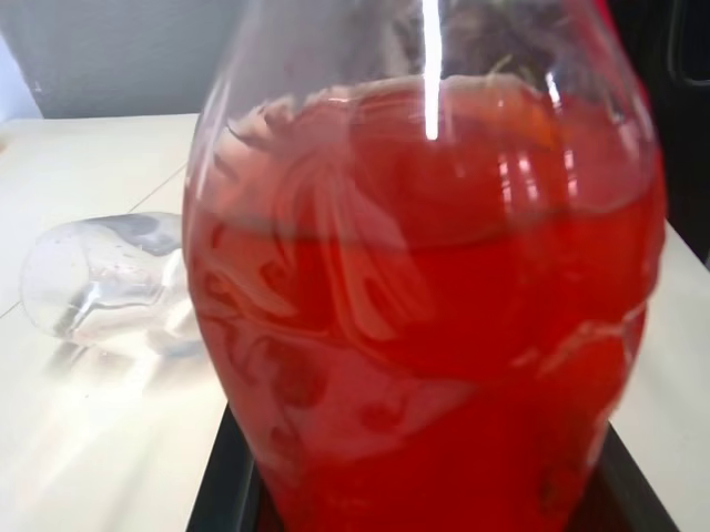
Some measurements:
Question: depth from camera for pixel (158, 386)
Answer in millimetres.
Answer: Roughly 212 mm.

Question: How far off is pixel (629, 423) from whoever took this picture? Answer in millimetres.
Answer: Its depth is about 175 mm.

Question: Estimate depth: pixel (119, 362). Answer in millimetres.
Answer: Its depth is about 226 mm.

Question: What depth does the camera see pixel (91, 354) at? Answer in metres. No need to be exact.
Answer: Approximately 0.23 m.

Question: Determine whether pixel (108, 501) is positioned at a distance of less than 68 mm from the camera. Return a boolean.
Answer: false

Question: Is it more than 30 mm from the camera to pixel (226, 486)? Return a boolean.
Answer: true

